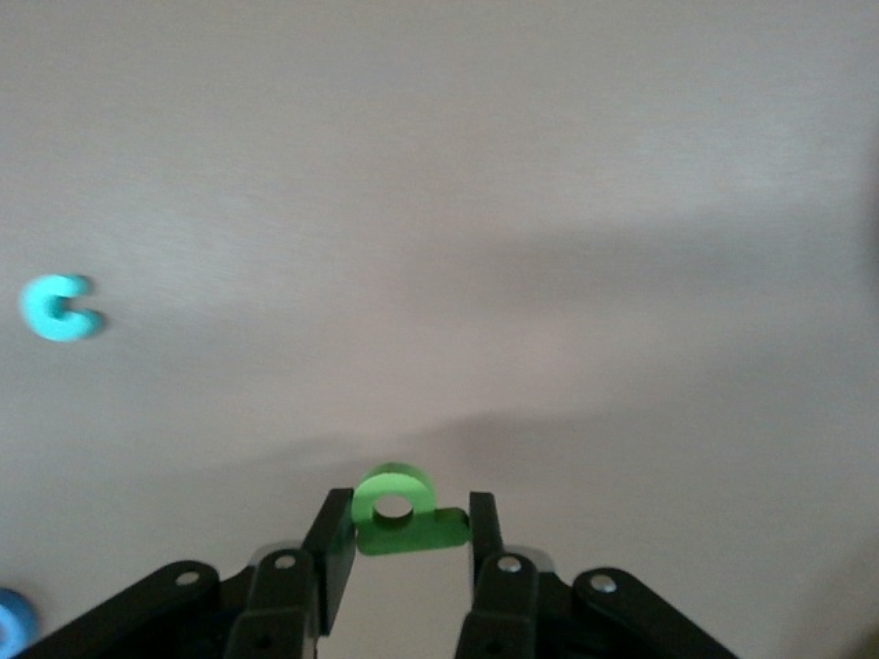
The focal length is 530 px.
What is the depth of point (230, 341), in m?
0.209
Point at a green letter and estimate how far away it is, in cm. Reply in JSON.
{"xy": [412, 532], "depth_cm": 14.9}
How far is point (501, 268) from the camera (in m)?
0.206
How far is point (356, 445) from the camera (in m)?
0.216
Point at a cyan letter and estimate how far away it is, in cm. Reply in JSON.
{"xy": [56, 306], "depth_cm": 20.0}
